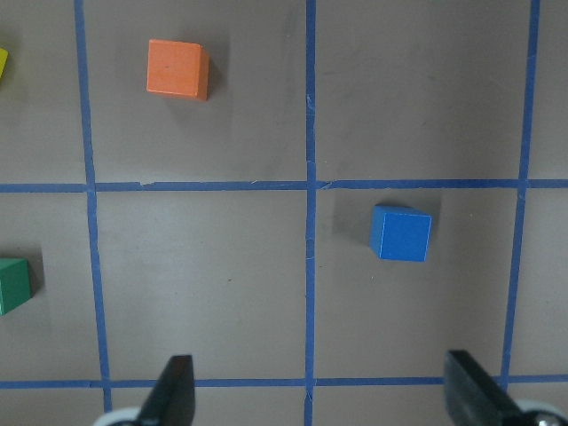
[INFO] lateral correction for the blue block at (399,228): 4.1in right
